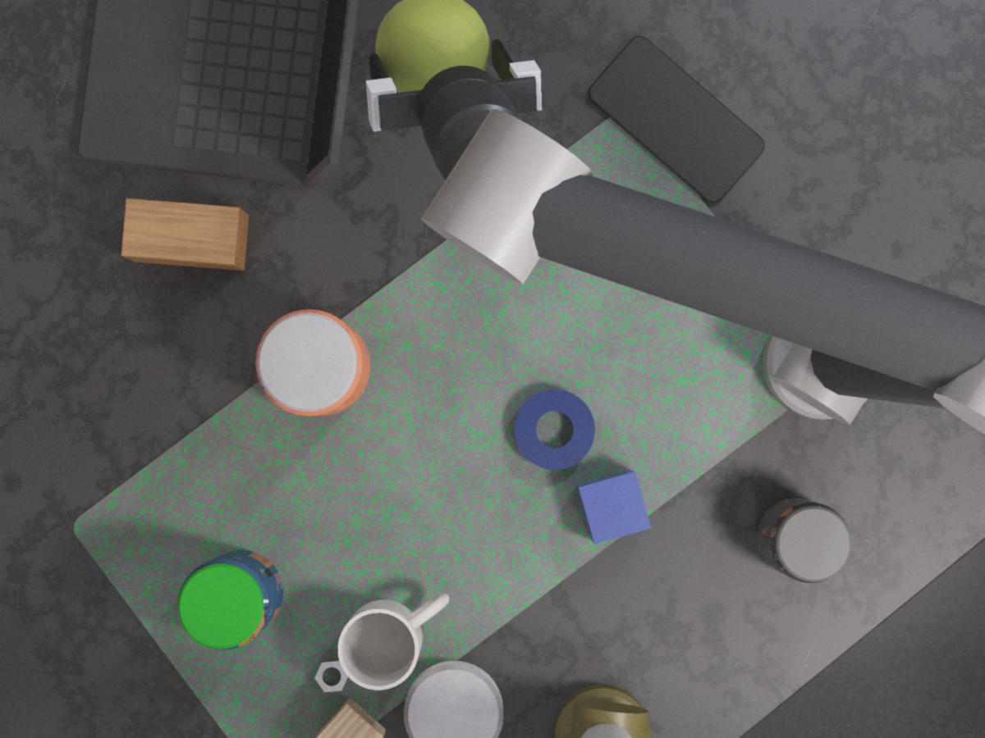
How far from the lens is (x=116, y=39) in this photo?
1783 millimetres

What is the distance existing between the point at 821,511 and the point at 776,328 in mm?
485

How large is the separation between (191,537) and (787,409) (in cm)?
53.0

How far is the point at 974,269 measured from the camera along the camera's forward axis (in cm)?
179.0

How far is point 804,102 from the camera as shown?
5.886 ft

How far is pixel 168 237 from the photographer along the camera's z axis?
1721 mm

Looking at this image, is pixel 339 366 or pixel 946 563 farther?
pixel 946 563

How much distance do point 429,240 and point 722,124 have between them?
0.275 m

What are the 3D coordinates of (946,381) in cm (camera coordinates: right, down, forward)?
(26.6, 0.7, 120.3)

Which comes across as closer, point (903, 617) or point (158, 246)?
point (158, 246)

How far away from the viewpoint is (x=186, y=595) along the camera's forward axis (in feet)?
5.370

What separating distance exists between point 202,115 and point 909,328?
2.594 feet

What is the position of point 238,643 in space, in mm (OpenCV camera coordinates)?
(-203, 219, 1637)

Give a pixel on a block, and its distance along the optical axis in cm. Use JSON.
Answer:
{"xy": [185, 234], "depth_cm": 172.2}

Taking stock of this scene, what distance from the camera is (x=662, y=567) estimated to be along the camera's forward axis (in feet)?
5.853

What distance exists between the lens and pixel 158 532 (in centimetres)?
178.3

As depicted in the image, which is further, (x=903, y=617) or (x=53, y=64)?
(x=903, y=617)

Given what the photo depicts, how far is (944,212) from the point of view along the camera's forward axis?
1.792m
